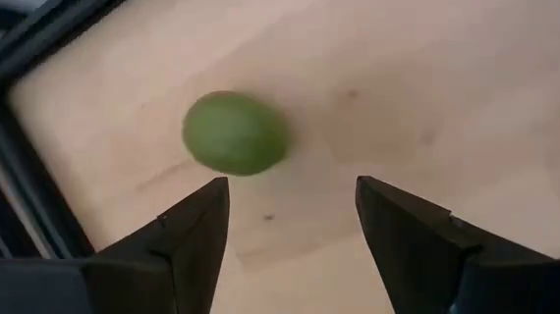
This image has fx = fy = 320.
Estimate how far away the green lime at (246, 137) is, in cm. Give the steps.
True size ≈ 6.1 cm
Opposite edges: (183, 119), (288, 149)
Size in pixels = √((288 − 183)² + (149 − 119)²) = 109 px
Distance = focal length × true size / size in pixels = 320 × 6.1 / 109 = 17.9 cm
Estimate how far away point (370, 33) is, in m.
0.178
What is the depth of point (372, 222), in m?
0.094
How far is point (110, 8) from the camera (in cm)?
20.7
